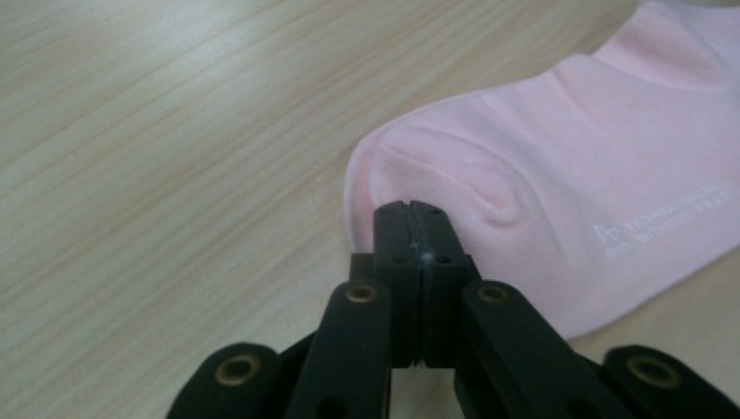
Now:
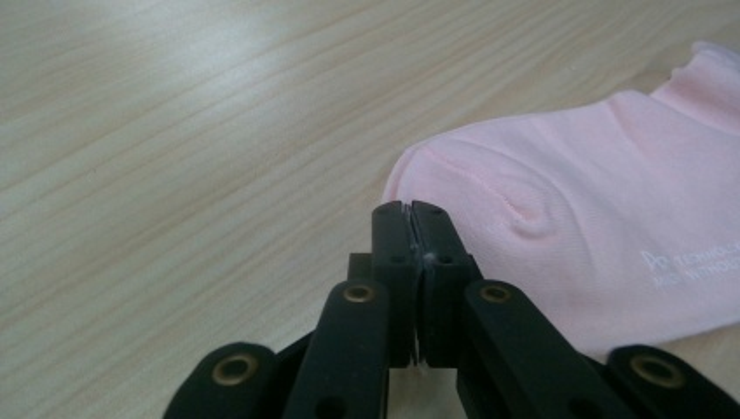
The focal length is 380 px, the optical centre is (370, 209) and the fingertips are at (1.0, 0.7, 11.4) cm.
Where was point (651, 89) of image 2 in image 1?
[596, 49]
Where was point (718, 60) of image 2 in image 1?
[660, 11]
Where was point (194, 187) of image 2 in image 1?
[176, 163]
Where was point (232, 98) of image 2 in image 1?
[207, 72]
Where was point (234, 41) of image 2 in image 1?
[203, 14]
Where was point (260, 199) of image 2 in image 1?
[241, 171]
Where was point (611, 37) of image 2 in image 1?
[563, 1]
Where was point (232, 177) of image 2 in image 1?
[212, 151]
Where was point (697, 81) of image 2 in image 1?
[640, 32]
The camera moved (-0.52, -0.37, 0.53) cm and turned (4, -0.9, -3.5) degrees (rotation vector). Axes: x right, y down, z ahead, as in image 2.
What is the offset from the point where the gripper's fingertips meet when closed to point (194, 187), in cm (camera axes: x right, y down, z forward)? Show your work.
In image 1: (176, 163)
Lens distortion: small
Corrected for the turn = (176, 163) rotated by (-4, 0.9, 3.5) degrees = (187, 179)
Parallax in y = 179 - 187 = -8 px, too small to triangulate
Depth by eye: about 12.8 cm
Right of the camera = (x - centre x) * depth / focal length = (194 - 370) * 12.8 / 380 = -5.9 cm
Down from the camera = (y - centre y) * depth / focal length = (187 - 209) * 12.8 / 380 = -0.7 cm
From the fingertips = (right, down, depth) - fingertips = (-5.9, -0.7, 12.8) - (1.0, 0.7, 11.4) = (-6.9, -1.4, 1.4) cm
Between the fingers? no
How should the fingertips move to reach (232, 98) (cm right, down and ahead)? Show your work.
In image 1: (207, 72)
Lens distortion: small
Corrected for the turn = (207, 72) rotated by (-4, 0.9, 3.5) degrees = (225, 93)
Parallax in x = 225 - 232 = -7 px, too small to triangulate
Depth by eye: about 14.9 cm
Right of the camera = (x - centre x) * depth / focal length = (232 - 370) * 14.9 / 380 = -5.4 cm
Down from the camera = (y - centre y) * depth / focal length = (98 - 209) * 14.9 / 380 = -4.4 cm
From the fingertips = (right, down, depth) - fingertips = (-5.4, -4.4, 14.9) - (1.0, 0.7, 11.4) = (-6.4, -5.1, 3.5) cm
Between the fingers? no
